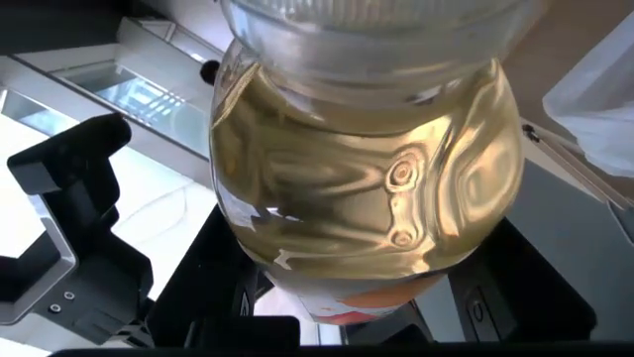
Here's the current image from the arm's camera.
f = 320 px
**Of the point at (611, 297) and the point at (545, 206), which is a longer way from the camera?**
I'd go with the point at (545, 206).

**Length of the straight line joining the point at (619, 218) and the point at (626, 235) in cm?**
About 5.4 cm, straight-line.

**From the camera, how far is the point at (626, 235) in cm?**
It's about 100.6 cm away.

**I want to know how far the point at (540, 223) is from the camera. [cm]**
Roughly 126.4 cm from the viewpoint.

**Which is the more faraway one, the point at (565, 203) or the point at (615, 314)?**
the point at (565, 203)

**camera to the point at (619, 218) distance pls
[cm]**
Its depth is about 101.7 cm.

